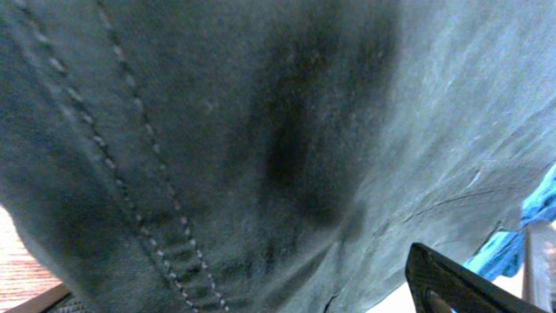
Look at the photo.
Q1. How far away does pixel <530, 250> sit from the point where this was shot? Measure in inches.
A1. 8.8

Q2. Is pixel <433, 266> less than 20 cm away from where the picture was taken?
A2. Yes

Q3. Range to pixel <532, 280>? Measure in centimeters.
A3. 21.7

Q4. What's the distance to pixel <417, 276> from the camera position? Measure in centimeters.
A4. 8.8

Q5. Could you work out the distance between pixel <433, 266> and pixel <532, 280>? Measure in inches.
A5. 8.5

